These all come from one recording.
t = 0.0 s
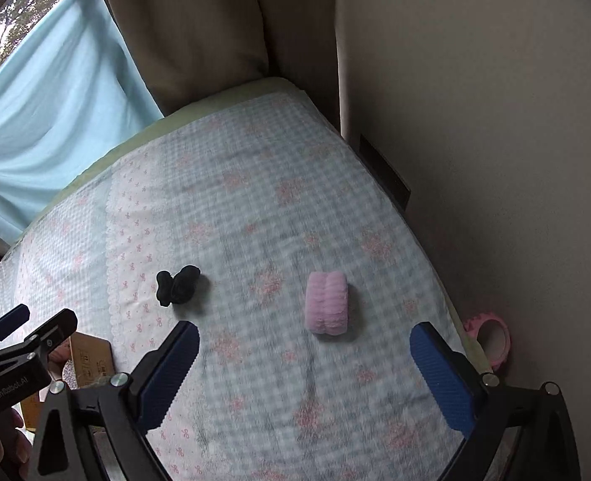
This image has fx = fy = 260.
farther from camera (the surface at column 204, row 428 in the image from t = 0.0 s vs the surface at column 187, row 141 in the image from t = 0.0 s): The surface at column 187, row 141 in the image from t = 0.0 s.
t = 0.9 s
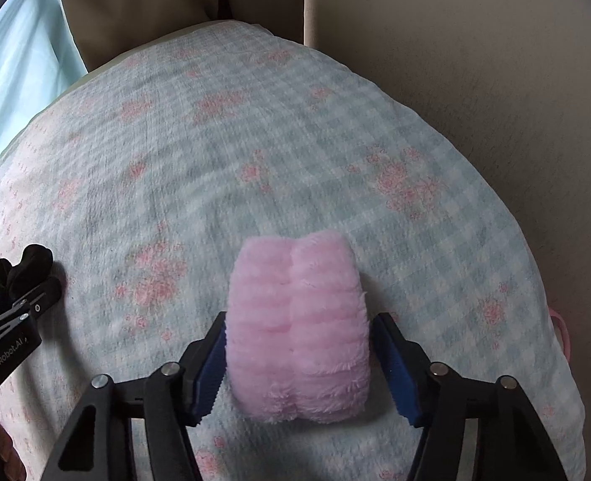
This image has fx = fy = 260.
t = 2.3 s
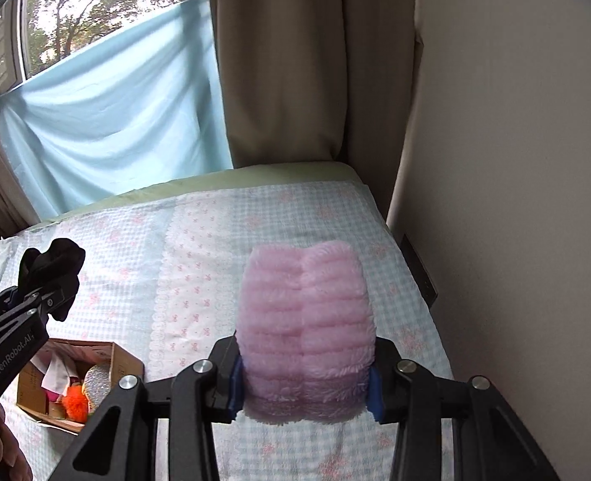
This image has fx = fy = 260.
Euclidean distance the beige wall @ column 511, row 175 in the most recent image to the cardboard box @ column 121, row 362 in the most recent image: 0.768 m.
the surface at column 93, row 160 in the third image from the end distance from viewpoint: 0.815 m.
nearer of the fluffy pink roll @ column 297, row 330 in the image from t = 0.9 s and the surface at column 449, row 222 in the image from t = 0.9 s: The fluffy pink roll @ column 297, row 330 in the image from t = 0.9 s.
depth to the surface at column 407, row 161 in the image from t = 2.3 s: 0.736 m.
